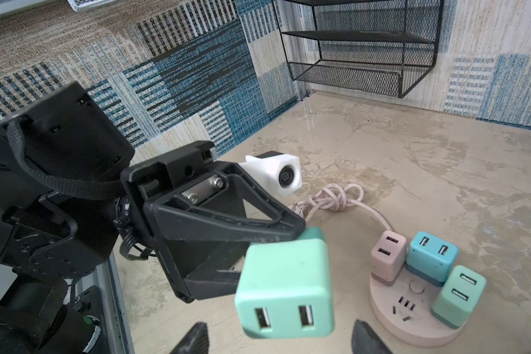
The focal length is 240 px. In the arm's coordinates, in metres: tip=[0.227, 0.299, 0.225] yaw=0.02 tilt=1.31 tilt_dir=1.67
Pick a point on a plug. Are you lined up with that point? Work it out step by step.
Plug: pixel (286, 287)
Going straight down, the gripper lands at: (279, 341)
Offset right in the picture ≈ 0.007 m
Offset up in the picture ≈ 0.013 m
Picture right, in the arm's axes = (cos(yaw), sin(yaw)) = (cos(0.02), sin(0.02)) = (1.000, 0.020)
Picture up, in the arm's axes = (-sin(yaw), cos(yaw)) = (-0.020, 1.000)
Move = offset right * picture right + offset up * picture up = 0.007 * (1.000, 0.020) + 0.013 * (-0.020, 1.000) = (0.007, 0.013) m
Target = tip + move = (0.227, 0.299) + (0.007, 0.013) = (0.234, 0.312) m
Length of the move = sqrt(0.007^2 + 0.013^2) = 0.015 m
Lined up (within 0.02 m)? 0.015 < 0.02, so yes
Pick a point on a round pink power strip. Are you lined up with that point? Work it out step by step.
Round pink power strip: pixel (416, 324)
Going straight down, the gripper lands at: (279, 341)
Offset right in the picture ≈ 0.100 m
Offset up in the picture ≈ 0.066 m
Picture right, in the arm's axes = (cos(yaw), sin(yaw)) = (cos(0.02), sin(0.02)) = (1.000, 0.020)
Picture up, in the arm's axes = (-sin(yaw), cos(yaw)) = (-0.020, 1.000)
Move = offset right * picture right + offset up * picture up = 0.100 * (1.000, 0.020) + 0.066 * (-0.020, 1.000) = (0.099, 0.068) m
Target = tip + move = (0.227, 0.299) + (0.099, 0.068) = (0.326, 0.367) m
Length of the move = sqrt(0.099^2 + 0.068^2) = 0.120 m
Lined up (within 0.02 m)? 0.120 >= 0.02, so no
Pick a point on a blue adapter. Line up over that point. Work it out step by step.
Blue adapter: pixel (430, 257)
Going straight down, the gripper lands at: (279, 341)
Offset right in the picture ≈ 0.125 m
Offset up in the picture ≈ 0.108 m
Picture right, in the arm's axes = (cos(yaw), sin(yaw)) = (cos(0.02), sin(0.02)) = (1.000, 0.020)
Picture up, in the arm's axes = (-sin(yaw), cos(yaw)) = (-0.020, 1.000)
Move = offset right * picture right + offset up * picture up = 0.125 * (1.000, 0.020) + 0.108 * (-0.020, 1.000) = (0.123, 0.111) m
Target = tip + move = (0.227, 0.299) + (0.123, 0.111) = (0.350, 0.410) m
Length of the move = sqrt(0.123^2 + 0.111^2) = 0.166 m
Lined up before moving (within 0.02 m)? 0.166 >= 0.02, so no
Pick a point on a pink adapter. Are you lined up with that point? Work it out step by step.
Pink adapter: pixel (388, 252)
Going straight down, the gripper lands at: (279, 341)
Offset right in the picture ≈ 0.087 m
Offset up in the picture ≈ 0.120 m
Picture right, in the arm's axes = (cos(yaw), sin(yaw)) = (cos(0.02), sin(0.02)) = (1.000, 0.020)
Picture up, in the arm's axes = (-sin(yaw), cos(yaw)) = (-0.020, 1.000)
Move = offset right * picture right + offset up * picture up = 0.087 * (1.000, 0.020) + 0.120 * (-0.020, 1.000) = (0.085, 0.122) m
Target = tip + move = (0.227, 0.299) + (0.085, 0.122) = (0.312, 0.421) m
Length of the move = sqrt(0.085^2 + 0.122^2) = 0.149 m
Lined up (within 0.02 m)? 0.149 >= 0.02, so no
